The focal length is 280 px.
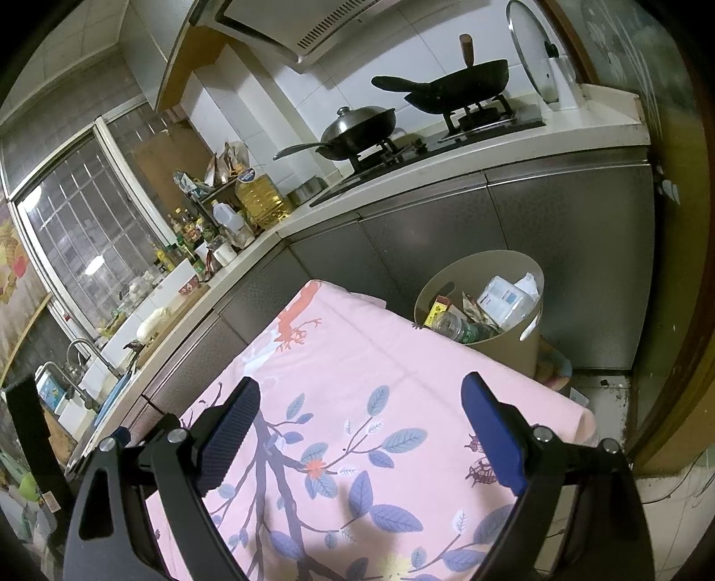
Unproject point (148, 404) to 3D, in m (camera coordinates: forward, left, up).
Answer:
(0.625, 0.655, -0.310)

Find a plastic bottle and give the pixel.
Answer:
[460,329]

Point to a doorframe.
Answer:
[703,313]

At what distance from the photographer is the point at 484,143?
44.0 cm

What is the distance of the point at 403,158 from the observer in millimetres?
672

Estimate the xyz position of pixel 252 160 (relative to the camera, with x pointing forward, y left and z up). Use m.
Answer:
(1.153, 0.529, 0.711)

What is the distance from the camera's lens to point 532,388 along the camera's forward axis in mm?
215

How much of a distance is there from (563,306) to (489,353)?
0.418m

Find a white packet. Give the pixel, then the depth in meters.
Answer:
(507,297), 0.365 meters

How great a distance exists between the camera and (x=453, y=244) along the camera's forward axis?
63.0cm

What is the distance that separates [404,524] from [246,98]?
5.417 ft

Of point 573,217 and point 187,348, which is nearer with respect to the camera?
point 573,217

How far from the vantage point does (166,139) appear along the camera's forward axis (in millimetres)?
1092

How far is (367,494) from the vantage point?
0.225 metres

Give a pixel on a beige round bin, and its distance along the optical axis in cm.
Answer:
[527,344], 33.9 cm

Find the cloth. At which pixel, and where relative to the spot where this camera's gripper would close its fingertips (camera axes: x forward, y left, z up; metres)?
[380, 358], offset (0.225, -0.026, -0.034)

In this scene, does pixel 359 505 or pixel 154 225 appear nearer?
pixel 359 505

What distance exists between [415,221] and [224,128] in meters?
1.170

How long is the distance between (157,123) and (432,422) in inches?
77.82

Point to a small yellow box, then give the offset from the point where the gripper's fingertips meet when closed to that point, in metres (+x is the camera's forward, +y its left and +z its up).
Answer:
(436,311), offset (0.251, -0.108, 0.027)

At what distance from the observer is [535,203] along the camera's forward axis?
1.446ft

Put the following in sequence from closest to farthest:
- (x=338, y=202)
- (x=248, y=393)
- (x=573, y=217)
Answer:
(x=248, y=393) → (x=573, y=217) → (x=338, y=202)

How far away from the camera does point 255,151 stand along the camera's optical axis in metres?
1.151
